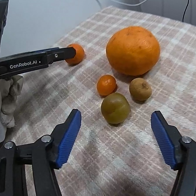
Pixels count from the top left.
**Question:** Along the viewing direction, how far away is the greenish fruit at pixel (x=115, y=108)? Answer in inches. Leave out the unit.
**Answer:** 5.4

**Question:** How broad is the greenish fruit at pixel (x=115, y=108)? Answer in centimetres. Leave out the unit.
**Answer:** 3.1

